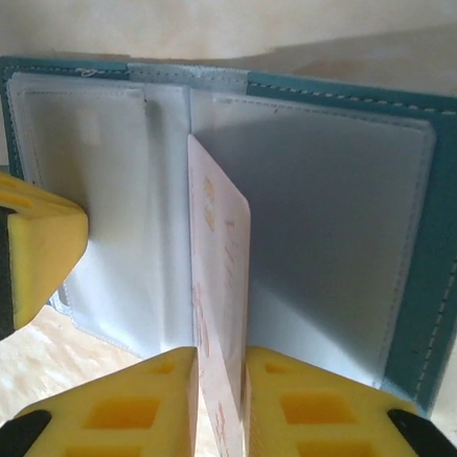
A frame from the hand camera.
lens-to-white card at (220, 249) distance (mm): 98
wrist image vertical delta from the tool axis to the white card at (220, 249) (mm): up by 21
